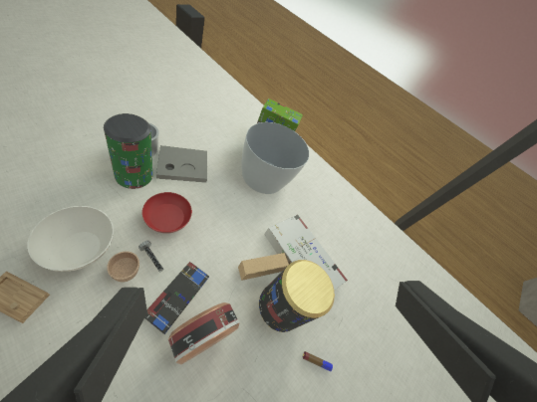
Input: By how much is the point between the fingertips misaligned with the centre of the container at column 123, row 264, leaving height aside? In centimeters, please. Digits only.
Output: 16.4
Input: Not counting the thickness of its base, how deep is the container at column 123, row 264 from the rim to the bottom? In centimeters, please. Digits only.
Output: 1.6
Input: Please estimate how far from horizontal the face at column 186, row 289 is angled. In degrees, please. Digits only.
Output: 0
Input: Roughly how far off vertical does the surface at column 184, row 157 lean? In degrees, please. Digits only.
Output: 90
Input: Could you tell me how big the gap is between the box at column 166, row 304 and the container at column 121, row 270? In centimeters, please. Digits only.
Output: 4.7
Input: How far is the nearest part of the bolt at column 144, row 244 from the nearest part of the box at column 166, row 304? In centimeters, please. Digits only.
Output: 2.2
